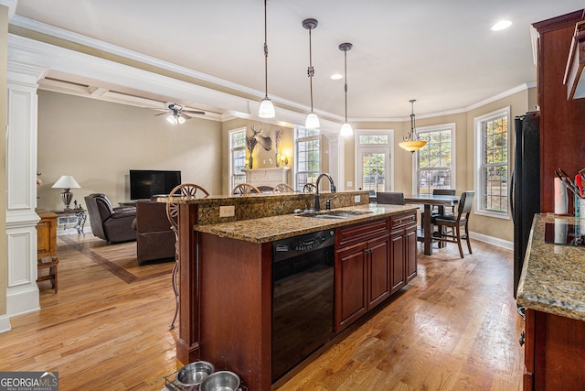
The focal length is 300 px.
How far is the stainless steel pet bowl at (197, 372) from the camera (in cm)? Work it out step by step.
Edges: (175, 381), (214, 366)
Real size ≈ 24.0 cm
Apparent size = √((214 - 175)² + (381 - 366)²) = 42 px
Depth = focal length · real size / apparent size = 300 · 24.0 / 42 = 171.4 cm
